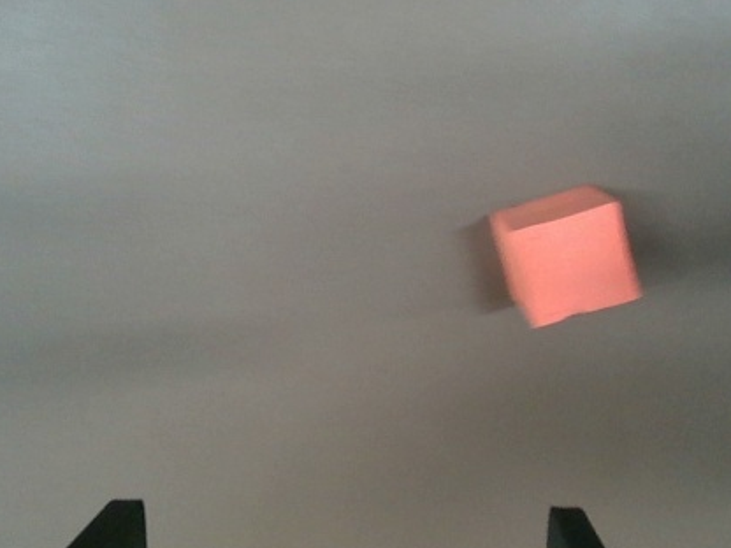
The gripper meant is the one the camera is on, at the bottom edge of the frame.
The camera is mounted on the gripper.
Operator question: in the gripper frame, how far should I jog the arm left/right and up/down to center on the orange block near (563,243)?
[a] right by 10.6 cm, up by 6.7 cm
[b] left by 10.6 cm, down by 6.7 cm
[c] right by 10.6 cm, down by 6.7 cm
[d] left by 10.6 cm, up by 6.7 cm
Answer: a
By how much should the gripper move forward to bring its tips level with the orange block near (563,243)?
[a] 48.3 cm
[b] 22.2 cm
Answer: b
